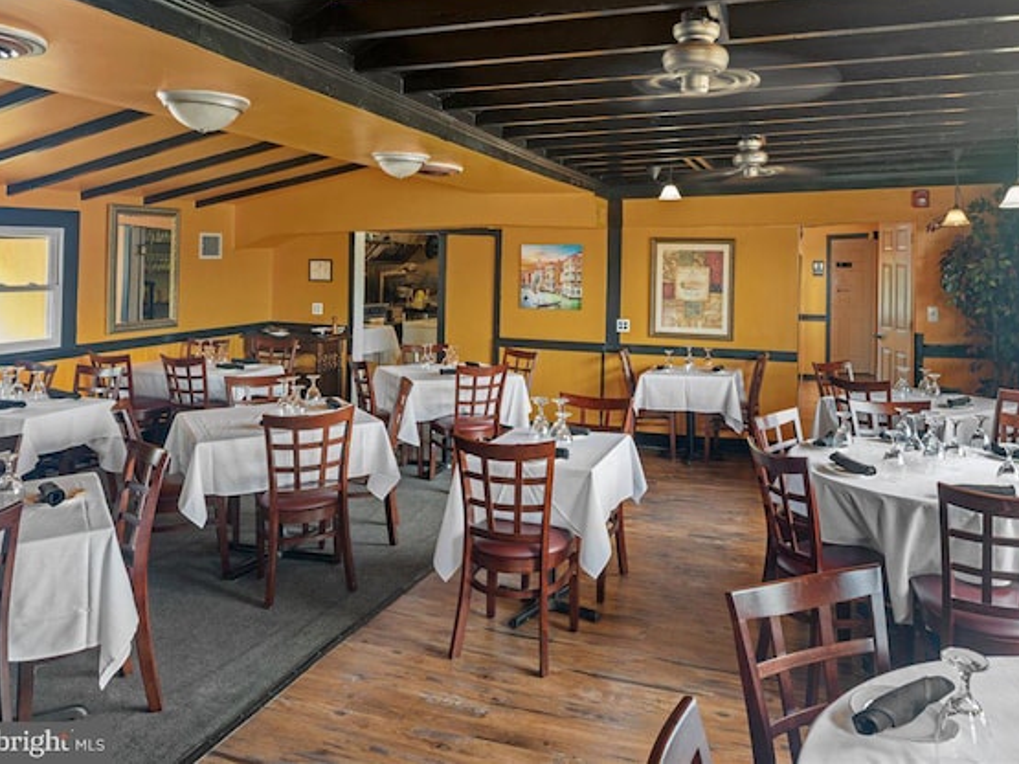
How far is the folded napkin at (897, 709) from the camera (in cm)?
159.1
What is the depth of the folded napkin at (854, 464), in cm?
358.9
